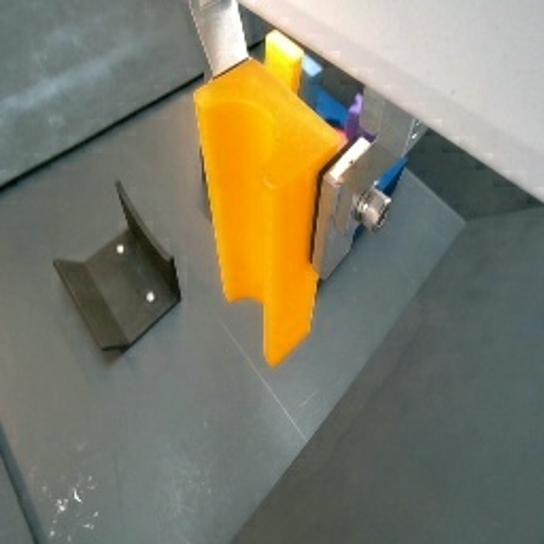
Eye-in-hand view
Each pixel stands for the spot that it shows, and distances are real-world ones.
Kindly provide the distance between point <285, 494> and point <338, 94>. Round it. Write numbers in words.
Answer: Fifty-three centimetres
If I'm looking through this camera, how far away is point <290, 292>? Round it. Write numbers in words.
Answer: Fifteen centimetres
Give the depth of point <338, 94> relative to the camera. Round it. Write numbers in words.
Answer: Sixty-two centimetres
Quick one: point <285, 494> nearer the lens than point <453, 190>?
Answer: Yes
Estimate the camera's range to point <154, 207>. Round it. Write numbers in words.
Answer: Fifty centimetres
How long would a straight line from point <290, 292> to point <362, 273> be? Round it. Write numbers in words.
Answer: Thirty-six centimetres
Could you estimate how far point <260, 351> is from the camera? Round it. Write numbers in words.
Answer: Forty-two centimetres
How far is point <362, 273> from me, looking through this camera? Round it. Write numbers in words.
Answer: Forty-eight centimetres
